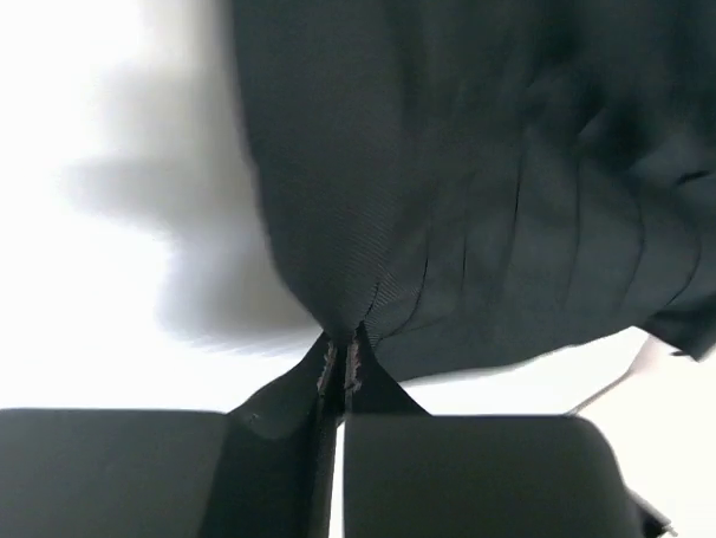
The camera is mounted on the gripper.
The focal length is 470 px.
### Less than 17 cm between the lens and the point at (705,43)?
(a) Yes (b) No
(b)

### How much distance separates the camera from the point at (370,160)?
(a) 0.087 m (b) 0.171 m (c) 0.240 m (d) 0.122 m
(b)

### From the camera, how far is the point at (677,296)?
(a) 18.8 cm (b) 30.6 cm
(b)

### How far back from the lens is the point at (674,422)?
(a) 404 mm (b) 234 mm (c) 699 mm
(c)

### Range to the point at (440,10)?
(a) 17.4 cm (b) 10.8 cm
(a)

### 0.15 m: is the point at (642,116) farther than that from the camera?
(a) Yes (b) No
(a)

